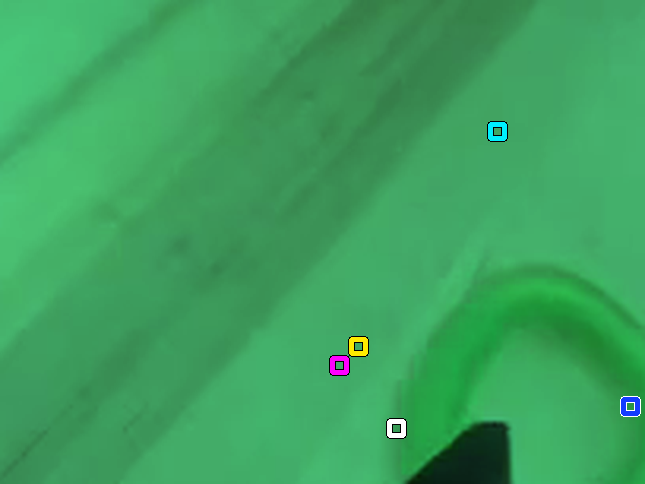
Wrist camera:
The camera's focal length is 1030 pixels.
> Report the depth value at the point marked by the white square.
16.5 centimetres
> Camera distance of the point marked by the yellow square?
17.1 centimetres
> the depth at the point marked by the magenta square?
16.9 centimetres
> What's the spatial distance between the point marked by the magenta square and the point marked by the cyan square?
5.8 centimetres
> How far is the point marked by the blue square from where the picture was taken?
17.2 centimetres
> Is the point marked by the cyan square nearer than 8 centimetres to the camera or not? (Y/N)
N
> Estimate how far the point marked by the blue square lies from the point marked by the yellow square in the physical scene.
4.9 centimetres
